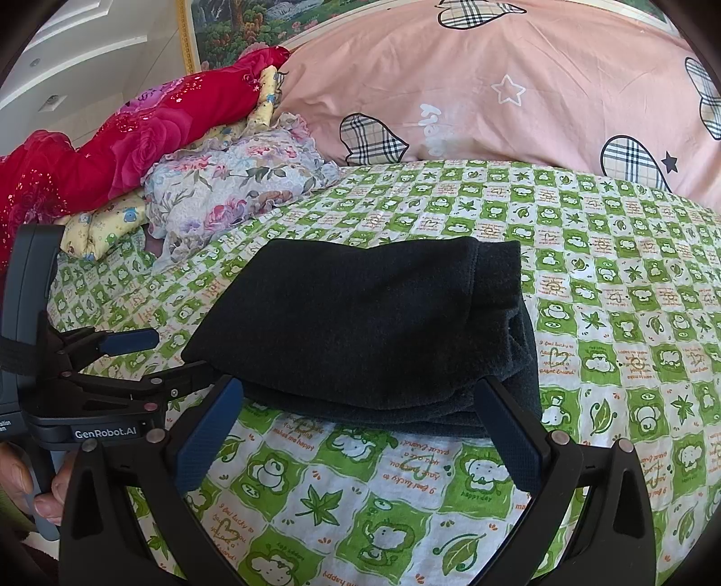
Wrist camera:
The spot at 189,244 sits 44.8 centimetres from the camera.
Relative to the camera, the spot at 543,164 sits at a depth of 36.7 centimetres.
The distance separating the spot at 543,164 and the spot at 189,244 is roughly 66.6 centimetres.
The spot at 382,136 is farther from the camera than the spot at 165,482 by 45.9 centimetres.
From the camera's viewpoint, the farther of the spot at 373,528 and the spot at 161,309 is the spot at 161,309.
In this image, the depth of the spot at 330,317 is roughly 17.3 centimetres.
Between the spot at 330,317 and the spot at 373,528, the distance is 13.0 centimetres.
